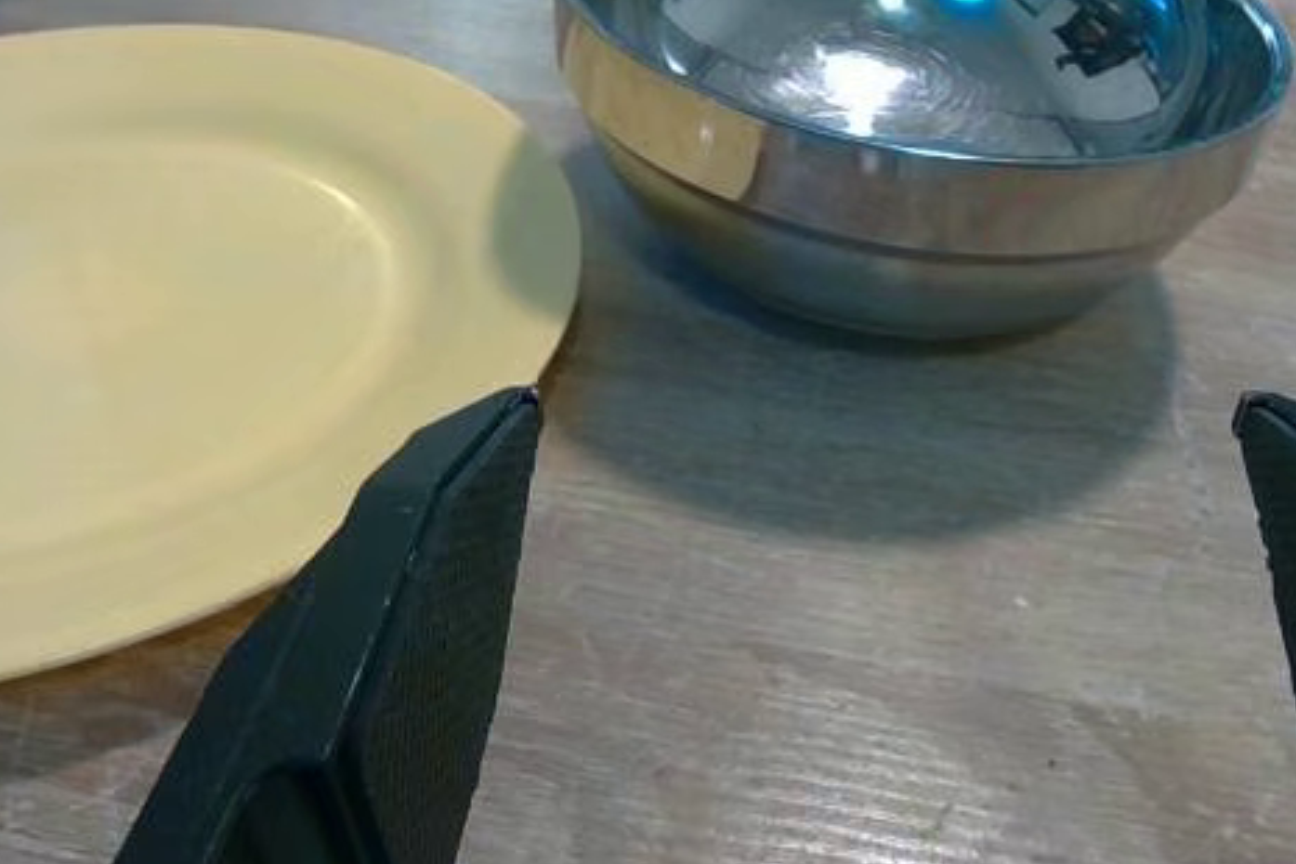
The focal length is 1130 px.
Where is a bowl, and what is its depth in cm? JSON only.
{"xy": [926, 87], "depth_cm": 30.1}
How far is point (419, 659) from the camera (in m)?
0.075
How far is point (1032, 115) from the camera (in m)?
0.295
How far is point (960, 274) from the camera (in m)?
0.217
